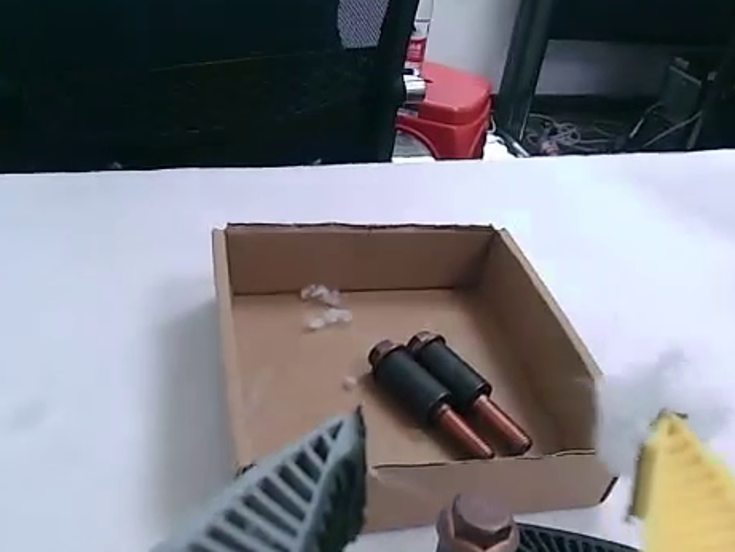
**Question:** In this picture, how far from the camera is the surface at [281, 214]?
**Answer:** 454 mm

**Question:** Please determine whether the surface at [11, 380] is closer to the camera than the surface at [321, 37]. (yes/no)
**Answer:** yes

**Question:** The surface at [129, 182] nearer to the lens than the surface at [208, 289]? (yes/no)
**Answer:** no

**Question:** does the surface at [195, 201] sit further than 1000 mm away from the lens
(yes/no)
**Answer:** no

